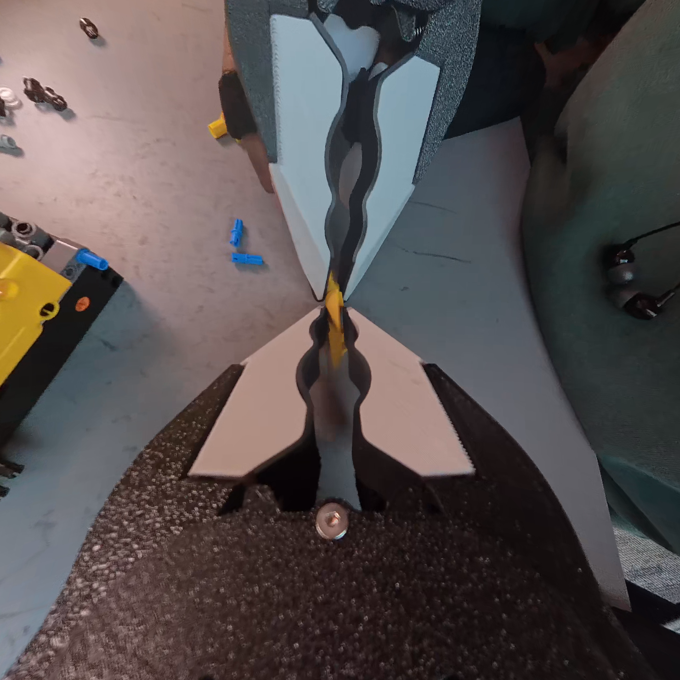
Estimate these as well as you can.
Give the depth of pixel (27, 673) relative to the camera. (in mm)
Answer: Roughly 39 mm.
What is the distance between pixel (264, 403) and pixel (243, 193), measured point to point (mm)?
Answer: About 138 mm, straight-line.
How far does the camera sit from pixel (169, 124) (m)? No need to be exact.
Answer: Roughly 0.17 m from the viewpoint.
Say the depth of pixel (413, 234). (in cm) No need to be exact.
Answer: Around 18 cm.
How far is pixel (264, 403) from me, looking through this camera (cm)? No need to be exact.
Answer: I'd say 8 cm.
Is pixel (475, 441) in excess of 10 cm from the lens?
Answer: No
